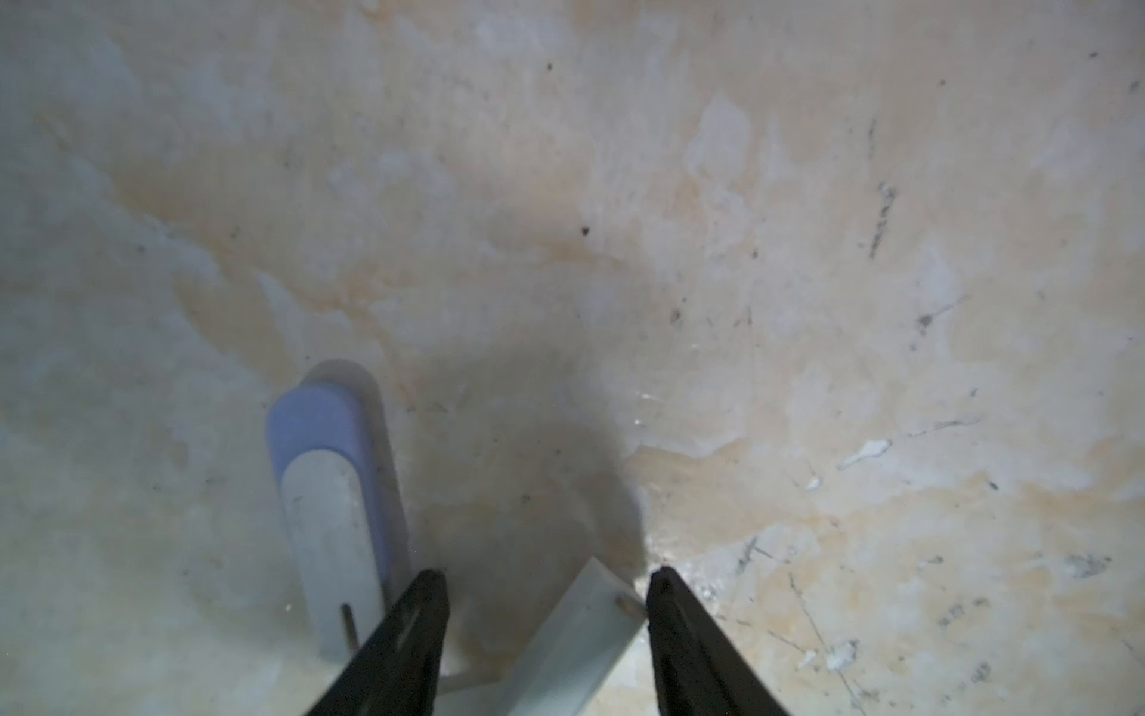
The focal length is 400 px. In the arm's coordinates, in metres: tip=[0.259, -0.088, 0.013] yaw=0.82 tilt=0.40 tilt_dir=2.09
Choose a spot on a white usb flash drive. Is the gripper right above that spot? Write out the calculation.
White usb flash drive: at (583, 625)
Going straight down, the gripper lands at: (555, 572)
Error right in the picture ~ 0.006 m
Error up in the picture ~ -0.008 m
Picture right, in the arm's axes = (cos(yaw), sin(yaw)) = (cos(0.82), sin(0.82)) = (0.682, 0.731)
Picture up, in the arm's axes = (-sin(yaw), cos(yaw)) = (-0.731, 0.682)
Move = error right * picture right + error up * picture up = 0.006 * (0.682, 0.731) + (-0.008) * (-0.731, 0.682) = (0.010, -0.001) m
New position = tip + move = (0.259, -0.088) + (0.010, -0.001) = (0.269, -0.089) m
Length of the move = sqrt(0.010**2 + (-0.001)**2) = 0.010 m
Lined up (within 0.02 m)? 0.010 < 0.02, so yes
